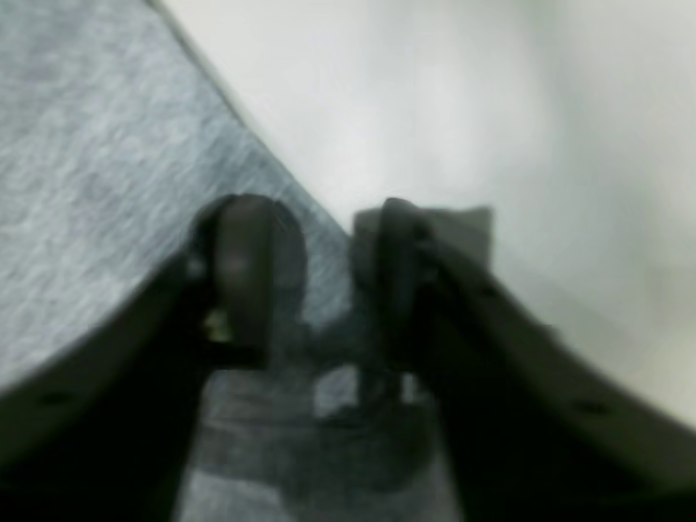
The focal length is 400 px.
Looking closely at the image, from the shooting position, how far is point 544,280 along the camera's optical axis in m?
0.116

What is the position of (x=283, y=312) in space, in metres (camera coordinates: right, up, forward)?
(-0.021, -0.016, 0.125)

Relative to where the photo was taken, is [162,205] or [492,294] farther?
[162,205]

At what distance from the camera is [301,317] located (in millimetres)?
125

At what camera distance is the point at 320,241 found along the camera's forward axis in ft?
0.392

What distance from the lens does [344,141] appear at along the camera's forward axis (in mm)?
113

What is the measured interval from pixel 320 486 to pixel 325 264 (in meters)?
0.076

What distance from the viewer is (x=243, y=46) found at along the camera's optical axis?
0.109 meters

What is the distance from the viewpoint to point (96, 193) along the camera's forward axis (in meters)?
0.119

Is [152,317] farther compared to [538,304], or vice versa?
[538,304]

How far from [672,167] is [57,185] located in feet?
0.576

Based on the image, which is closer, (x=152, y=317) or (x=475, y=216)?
(x=152, y=317)

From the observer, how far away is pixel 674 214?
110mm

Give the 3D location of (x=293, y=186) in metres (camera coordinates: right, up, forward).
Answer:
(-0.016, 0.022, 0.116)

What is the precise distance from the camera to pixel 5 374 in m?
0.133

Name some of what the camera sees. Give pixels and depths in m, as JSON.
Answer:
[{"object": "shirt", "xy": [38, 182], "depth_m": 0.119}]

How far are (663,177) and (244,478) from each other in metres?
0.155

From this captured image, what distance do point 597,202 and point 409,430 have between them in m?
0.086
